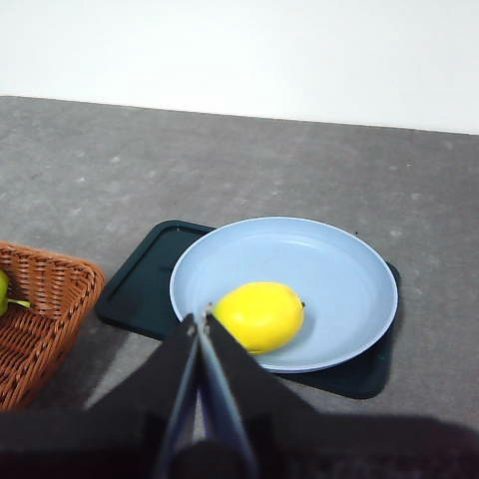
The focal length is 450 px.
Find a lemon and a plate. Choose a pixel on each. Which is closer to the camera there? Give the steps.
Lemon: at (259, 315), depth ≈ 34.0 cm
Plate: at (341, 269), depth ≈ 43.1 cm
Comparison: 34.0 < 43.1
Answer: lemon
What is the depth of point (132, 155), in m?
0.691
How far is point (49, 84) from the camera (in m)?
0.907
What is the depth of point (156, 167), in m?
0.656
